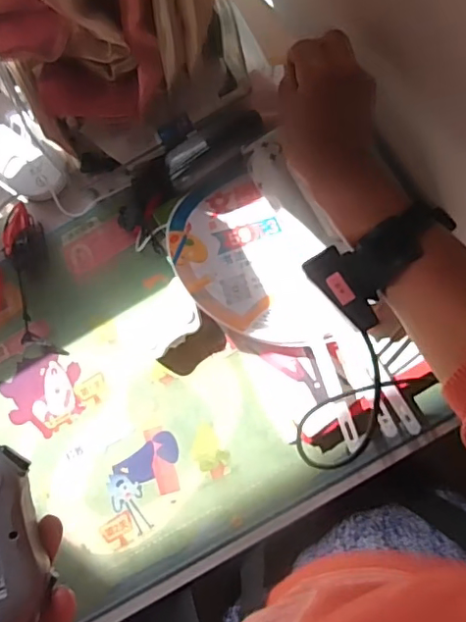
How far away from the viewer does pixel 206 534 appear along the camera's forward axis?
605 mm

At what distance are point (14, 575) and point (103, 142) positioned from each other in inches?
17.98

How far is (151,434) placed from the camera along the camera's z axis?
0.611 meters

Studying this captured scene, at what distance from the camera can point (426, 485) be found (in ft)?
2.128

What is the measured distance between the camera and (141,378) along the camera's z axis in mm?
613

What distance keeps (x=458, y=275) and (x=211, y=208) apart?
0.934 ft

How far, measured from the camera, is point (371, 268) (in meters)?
0.421

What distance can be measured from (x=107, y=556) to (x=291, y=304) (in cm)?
33.9

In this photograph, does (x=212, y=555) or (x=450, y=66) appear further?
(x=212, y=555)

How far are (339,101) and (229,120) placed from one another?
179 millimetres

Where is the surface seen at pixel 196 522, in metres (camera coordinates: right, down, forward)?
(-0.041, 0.227, 0.603)

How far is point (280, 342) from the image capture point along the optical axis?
579 mm

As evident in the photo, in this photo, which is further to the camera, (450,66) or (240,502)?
(240,502)

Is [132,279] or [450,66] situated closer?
[450,66]

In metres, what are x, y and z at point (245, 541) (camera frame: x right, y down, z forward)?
(0.011, 0.243, 0.598)

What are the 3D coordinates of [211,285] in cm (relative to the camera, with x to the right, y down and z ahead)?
(-2.4, -2.8, 57.9)

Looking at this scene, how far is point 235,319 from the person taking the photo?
0.581 meters

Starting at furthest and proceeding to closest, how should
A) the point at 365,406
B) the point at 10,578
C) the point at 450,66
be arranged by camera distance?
the point at 365,406 → the point at 450,66 → the point at 10,578

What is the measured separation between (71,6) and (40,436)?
44.2 centimetres

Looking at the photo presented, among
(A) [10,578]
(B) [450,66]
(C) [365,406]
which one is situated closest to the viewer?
(A) [10,578]

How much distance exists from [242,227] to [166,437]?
24.5cm

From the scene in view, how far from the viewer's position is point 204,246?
58.7 centimetres

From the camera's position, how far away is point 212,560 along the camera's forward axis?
605 mm
